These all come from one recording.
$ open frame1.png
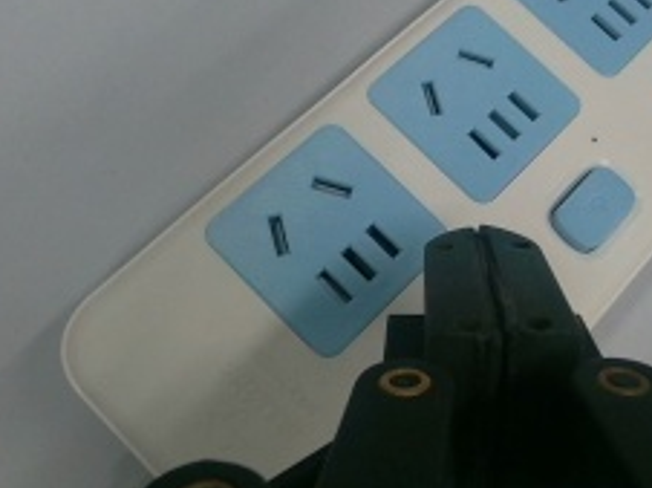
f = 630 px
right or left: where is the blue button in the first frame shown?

Right.

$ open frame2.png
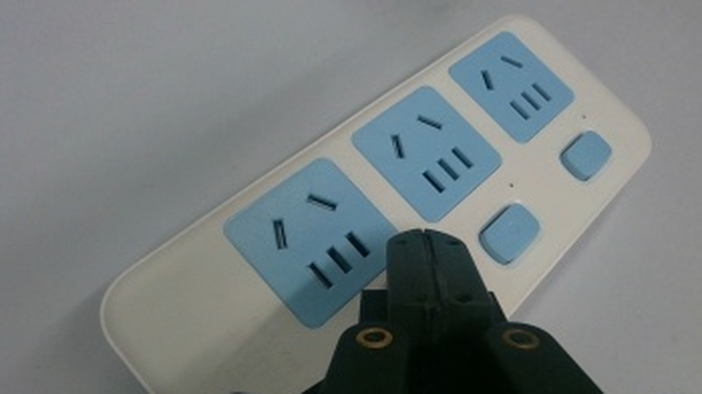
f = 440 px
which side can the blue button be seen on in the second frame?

Right.

